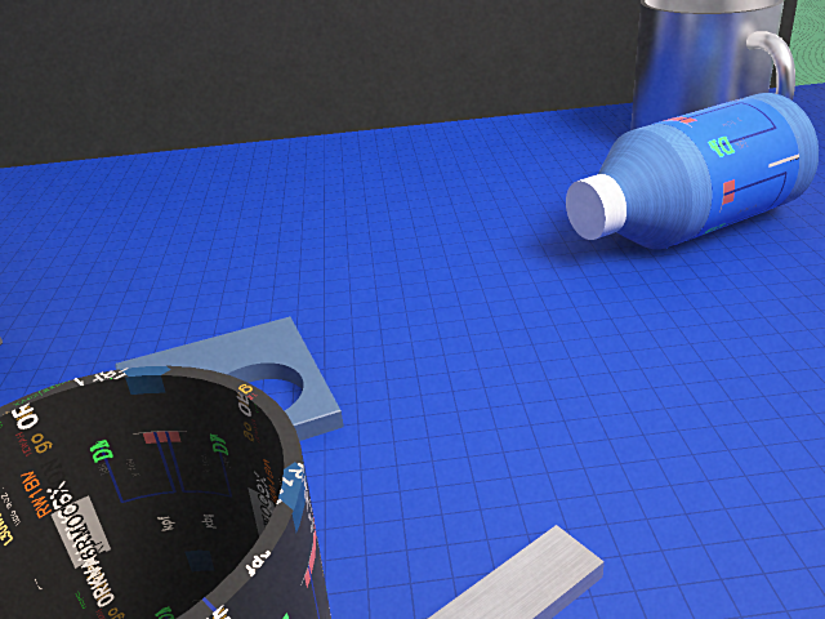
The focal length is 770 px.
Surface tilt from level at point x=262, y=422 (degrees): 89 degrees
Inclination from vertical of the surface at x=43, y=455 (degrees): 1 degree
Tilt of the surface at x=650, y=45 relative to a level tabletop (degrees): 90 degrees
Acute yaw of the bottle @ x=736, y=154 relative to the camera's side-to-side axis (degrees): 29 degrees
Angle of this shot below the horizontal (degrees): 32 degrees
